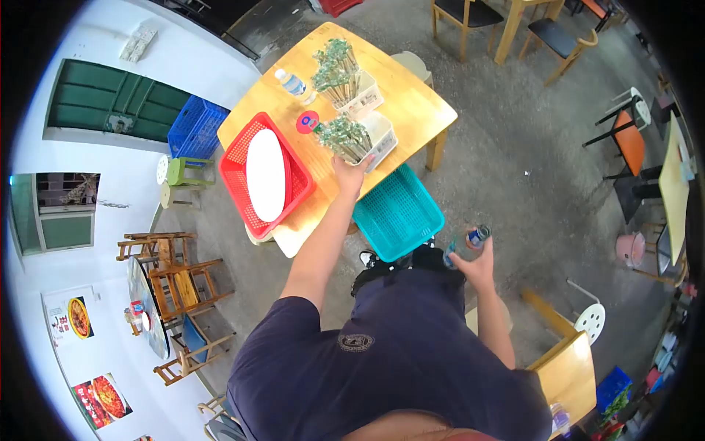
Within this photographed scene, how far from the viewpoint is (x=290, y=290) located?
346 millimetres

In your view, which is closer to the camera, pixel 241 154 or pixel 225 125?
pixel 241 154

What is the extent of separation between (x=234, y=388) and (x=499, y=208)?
1.586 m

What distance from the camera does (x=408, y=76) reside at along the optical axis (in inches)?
25.04

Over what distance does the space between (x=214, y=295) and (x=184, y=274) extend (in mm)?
462

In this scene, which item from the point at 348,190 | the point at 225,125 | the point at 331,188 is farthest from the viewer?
the point at 225,125

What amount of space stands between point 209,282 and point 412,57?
235.3cm

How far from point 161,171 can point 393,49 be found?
242.2 cm

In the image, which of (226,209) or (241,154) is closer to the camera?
(241,154)

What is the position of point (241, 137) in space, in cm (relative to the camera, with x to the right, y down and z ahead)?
(-43.8, -35.4, 72.9)

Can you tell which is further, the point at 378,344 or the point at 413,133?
the point at 413,133

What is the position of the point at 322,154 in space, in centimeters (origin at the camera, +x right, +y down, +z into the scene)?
(-12.0, -26.6, 75.8)

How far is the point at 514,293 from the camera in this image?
123.6cm

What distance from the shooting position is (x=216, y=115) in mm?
1577

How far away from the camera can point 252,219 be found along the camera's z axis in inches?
29.46

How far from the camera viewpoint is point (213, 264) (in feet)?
6.355

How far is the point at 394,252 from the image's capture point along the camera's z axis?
0.889 m

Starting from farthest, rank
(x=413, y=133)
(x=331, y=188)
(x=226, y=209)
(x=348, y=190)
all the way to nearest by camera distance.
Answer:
1. (x=226, y=209)
2. (x=331, y=188)
3. (x=413, y=133)
4. (x=348, y=190)

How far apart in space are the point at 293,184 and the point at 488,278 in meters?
0.672

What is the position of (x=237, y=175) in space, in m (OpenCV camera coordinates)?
(-0.460, -0.215, 0.774)

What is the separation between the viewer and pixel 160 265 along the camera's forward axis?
5.491ft

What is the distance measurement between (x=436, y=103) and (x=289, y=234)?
2.231 ft

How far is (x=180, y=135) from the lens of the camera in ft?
5.237
